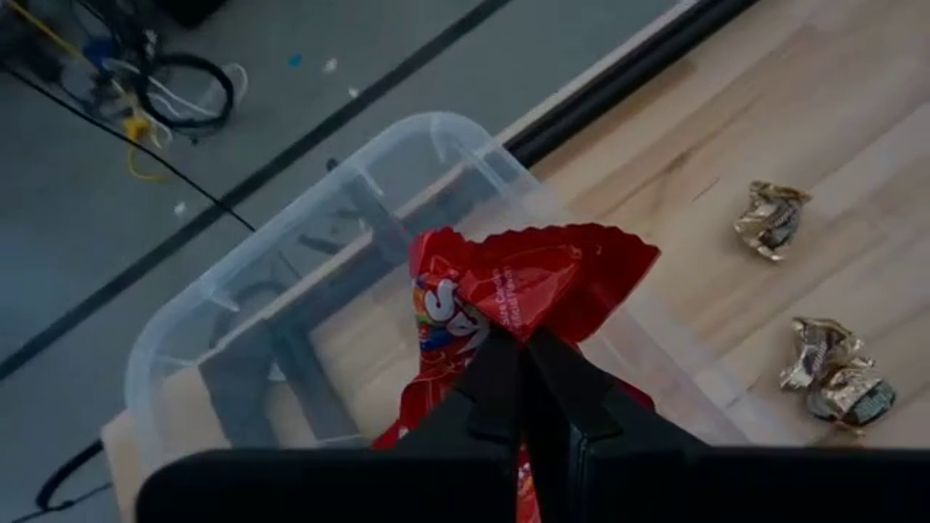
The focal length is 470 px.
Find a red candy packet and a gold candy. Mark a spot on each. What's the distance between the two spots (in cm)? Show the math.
Red candy packet: pixel (534, 278), depth ≈ 10.5 cm
Gold candy: pixel (766, 224), depth ≈ 27.9 cm
Offset across the image ≈ 16.6 cm
Depth offset = 27.9 − 10.5 = 17.4 cm
Straight-line distance = √(offset across the image² + depth offset²) = √(16.6² + 17.4²) = 24.0 cm
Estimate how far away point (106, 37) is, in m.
2.010
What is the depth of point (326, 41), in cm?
175.2
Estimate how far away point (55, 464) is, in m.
1.439
